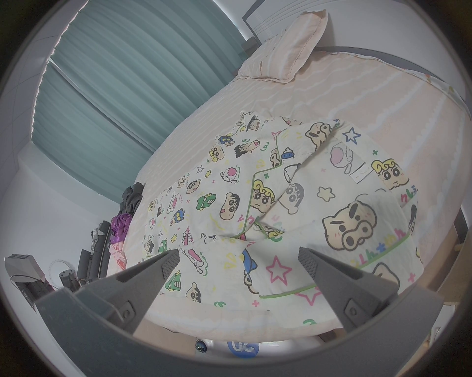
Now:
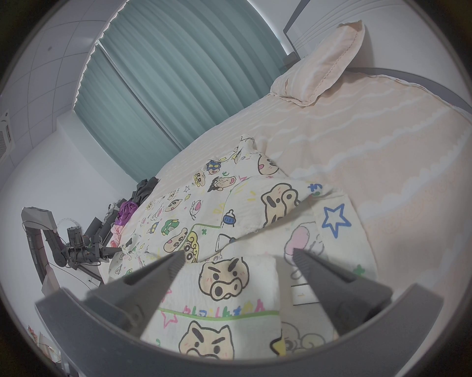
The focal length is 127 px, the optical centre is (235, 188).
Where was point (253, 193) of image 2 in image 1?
[298, 133]
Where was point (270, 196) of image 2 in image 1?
[311, 132]
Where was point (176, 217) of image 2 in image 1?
[206, 192]
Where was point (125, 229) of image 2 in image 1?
[126, 243]
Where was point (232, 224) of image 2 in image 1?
[292, 157]
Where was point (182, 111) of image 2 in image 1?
[146, 111]
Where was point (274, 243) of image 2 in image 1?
[323, 162]
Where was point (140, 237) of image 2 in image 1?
[161, 235]
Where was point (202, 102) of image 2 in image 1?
[166, 98]
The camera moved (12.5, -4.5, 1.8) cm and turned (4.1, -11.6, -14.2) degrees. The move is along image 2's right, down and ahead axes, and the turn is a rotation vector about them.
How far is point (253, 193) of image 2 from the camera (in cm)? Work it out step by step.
Match in image 1: (298, 133)
Lens distortion: too large to triangulate
Depth ~ 13.5 cm
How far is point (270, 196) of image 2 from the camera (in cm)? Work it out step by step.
Match in image 1: (311, 132)
Lens distortion: too large to triangulate
Depth ~ 12.2 cm
